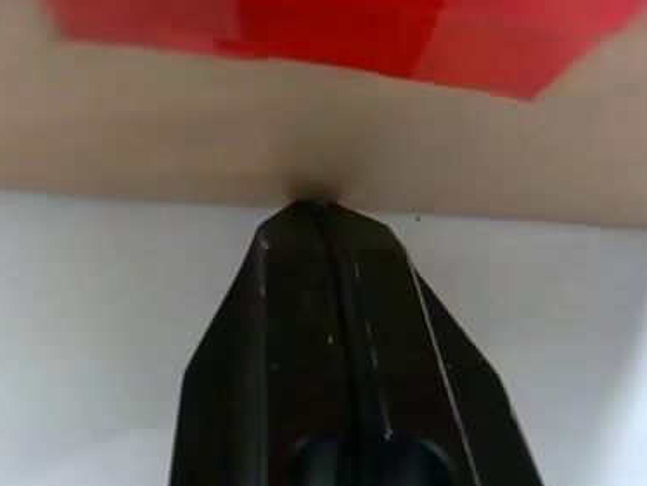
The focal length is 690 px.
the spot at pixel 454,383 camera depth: 6.4cm
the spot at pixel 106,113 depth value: 6.5cm
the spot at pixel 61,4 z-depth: 6.2cm
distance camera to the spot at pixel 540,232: 10.8cm
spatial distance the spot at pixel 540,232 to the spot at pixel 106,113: 7.0cm
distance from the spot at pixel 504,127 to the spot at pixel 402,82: 1.4cm
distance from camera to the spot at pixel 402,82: 6.1cm
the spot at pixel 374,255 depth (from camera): 7.1cm
